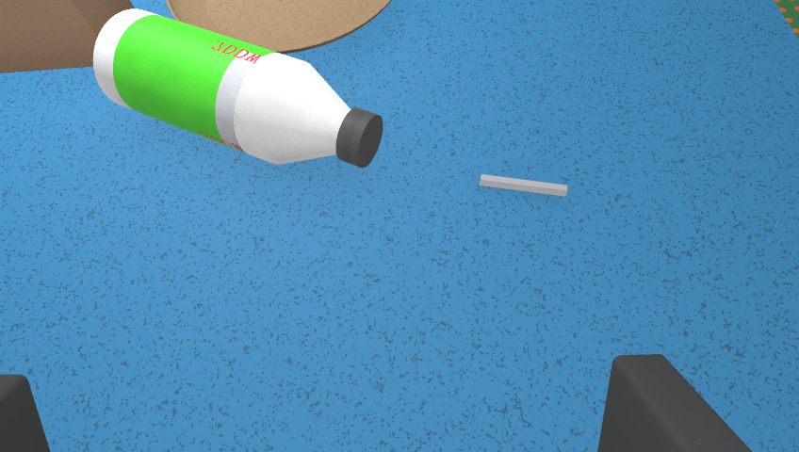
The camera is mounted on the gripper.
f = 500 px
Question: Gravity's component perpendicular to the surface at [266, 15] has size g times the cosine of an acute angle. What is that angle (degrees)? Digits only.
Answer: 0

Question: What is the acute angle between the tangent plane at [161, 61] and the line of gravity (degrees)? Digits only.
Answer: 64

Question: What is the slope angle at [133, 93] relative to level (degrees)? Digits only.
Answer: 72

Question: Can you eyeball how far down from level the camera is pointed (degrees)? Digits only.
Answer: 62

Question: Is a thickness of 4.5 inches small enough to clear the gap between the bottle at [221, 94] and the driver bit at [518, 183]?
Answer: No

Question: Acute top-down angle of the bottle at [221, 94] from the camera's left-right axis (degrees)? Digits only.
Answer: 25

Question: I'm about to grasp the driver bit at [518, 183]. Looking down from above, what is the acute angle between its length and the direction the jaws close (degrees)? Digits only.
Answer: 13

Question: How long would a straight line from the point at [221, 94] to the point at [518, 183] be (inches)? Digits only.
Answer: 6.6

